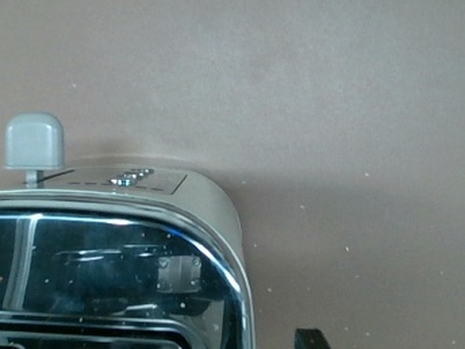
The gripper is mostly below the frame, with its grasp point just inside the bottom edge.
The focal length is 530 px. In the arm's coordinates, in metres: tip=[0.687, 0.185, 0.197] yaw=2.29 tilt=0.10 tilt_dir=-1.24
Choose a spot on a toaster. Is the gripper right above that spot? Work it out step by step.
Toaster: pixel (76, 265)
Where the gripper would land: (151, 314)
Offset right in the picture ≈ -0.027 m
Offset up in the picture ≈ 0.018 m
Picture right, in the arm's axes = (cos(yaw), sin(yaw)) = (cos(2.29), sin(2.29)) = (-0.659, 0.752)
Picture up, in the arm's axes = (-sin(yaw), cos(yaw)) = (-0.752, -0.659)
Move = offset right × picture right + offset up × picture up = -0.027 × (-0.659, 0.752) + 0.018 × (-0.752, -0.659) = (0.004, -0.032) m
Goal = tip + move = (0.687, 0.185) + (0.004, -0.032) = (0.691, 0.153) m
Length of the move = √(0.004² + (-0.032)²) = 0.032 m
Lined up (within 0.02 m)? 0.032 ≥ 0.02, so no
